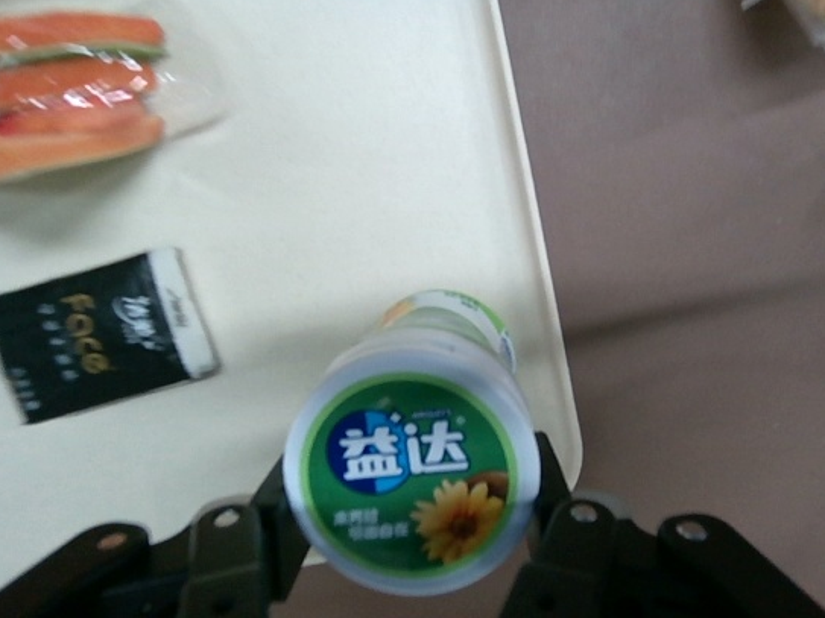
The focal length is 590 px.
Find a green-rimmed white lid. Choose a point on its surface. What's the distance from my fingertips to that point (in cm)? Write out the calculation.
Where the fingertips would meet: pixel (425, 455), depth: about 15.5 cm
Green-rimmed white lid: pixel (412, 480), depth: about 12.2 cm
Ahead = object depth - fingertip depth = 12.2 - 15.5 = -3.3 cm
Right of the fingertips: about -0.1 cm
Down from the fingertips: about -0.6 cm
Distance = sqrt(ahead^2 + right^2 + down^2) = sqrt((-3.3)^2 + (-0.1)^2 + (-0.6)^2) = 3.4 cm
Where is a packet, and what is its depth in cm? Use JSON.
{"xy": [96, 331], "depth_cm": 22.7}
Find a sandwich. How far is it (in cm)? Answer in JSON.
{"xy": [61, 93], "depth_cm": 20.0}
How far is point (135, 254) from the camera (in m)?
0.250
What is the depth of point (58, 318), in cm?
22.7
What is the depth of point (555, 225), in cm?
24.7
